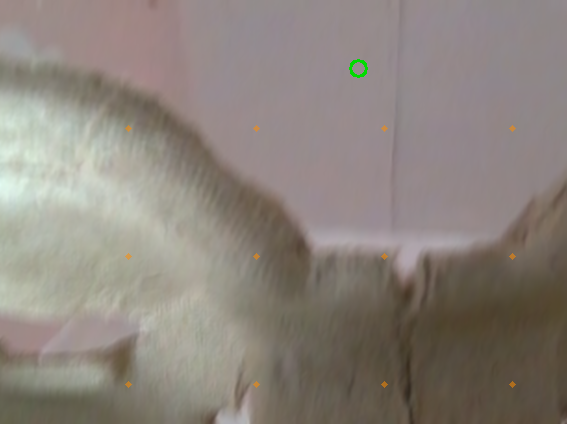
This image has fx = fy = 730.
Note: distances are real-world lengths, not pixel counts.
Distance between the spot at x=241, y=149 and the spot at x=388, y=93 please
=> Approx. 5.0 centimeters
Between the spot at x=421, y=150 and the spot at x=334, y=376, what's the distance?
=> Approx. 16.4 centimeters
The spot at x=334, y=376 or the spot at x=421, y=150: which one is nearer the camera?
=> The spot at x=334, y=376
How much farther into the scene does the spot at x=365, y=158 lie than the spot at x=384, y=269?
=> Approx. 16.2 centimeters
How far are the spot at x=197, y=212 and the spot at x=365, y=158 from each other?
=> Approx. 16.6 centimeters
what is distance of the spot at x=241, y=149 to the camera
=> Approx. 23.7 centimeters
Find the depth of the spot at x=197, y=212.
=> Approx. 6.4 centimeters
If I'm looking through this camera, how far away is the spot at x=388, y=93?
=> Approx. 21.9 centimeters
